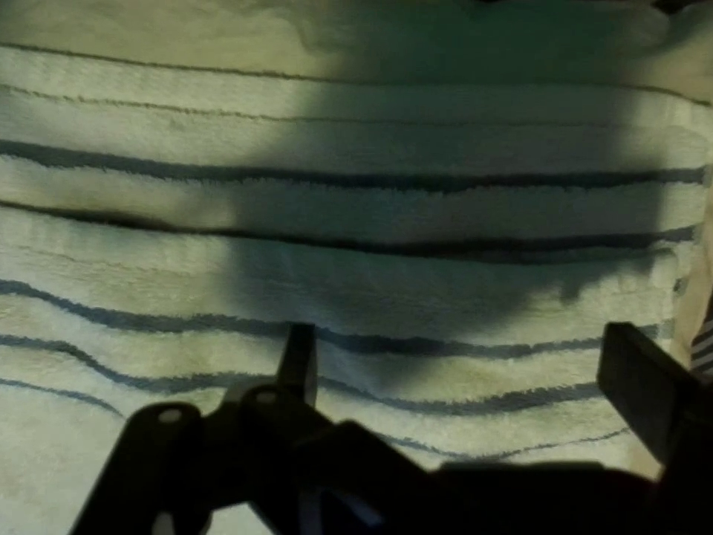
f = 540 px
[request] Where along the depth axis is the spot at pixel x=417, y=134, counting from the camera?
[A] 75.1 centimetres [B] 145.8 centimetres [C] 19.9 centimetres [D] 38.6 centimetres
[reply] [C]
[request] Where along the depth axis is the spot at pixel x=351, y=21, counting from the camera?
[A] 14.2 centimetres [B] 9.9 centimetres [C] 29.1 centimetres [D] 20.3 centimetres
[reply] [D]
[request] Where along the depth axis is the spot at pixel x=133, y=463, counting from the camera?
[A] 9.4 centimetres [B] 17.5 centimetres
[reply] [A]
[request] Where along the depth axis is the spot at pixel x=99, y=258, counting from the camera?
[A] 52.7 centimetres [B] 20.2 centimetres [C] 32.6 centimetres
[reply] [B]
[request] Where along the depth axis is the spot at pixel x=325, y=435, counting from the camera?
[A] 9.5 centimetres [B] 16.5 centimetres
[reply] [A]
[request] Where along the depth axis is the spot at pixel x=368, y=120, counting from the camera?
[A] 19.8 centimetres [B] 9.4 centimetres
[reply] [A]
